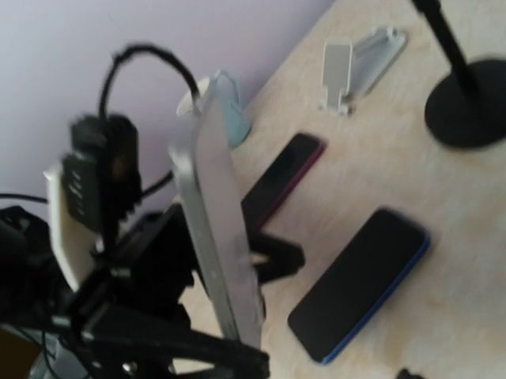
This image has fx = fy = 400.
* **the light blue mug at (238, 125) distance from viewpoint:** 670mm
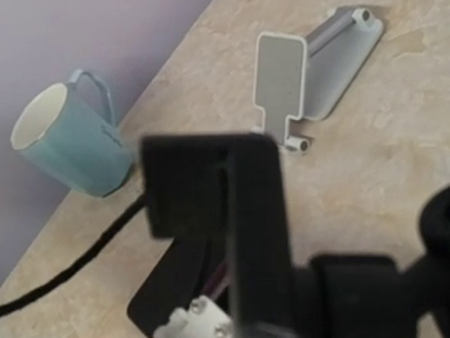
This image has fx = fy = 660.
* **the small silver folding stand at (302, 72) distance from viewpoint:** 524mm
